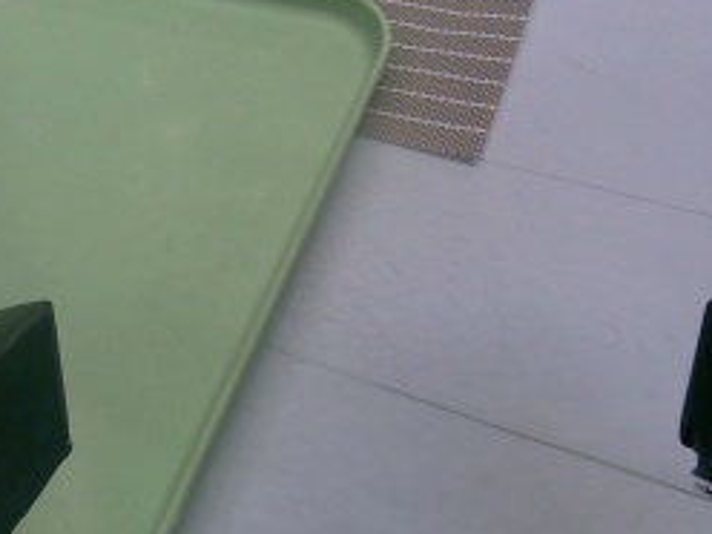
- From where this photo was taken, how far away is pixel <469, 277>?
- It's roughly 0.203 meters from the lens.
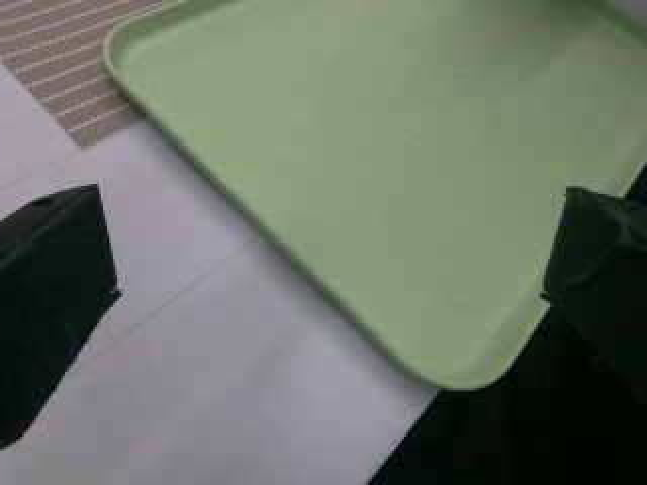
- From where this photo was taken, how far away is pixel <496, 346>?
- It's roughly 0.208 meters from the lens.
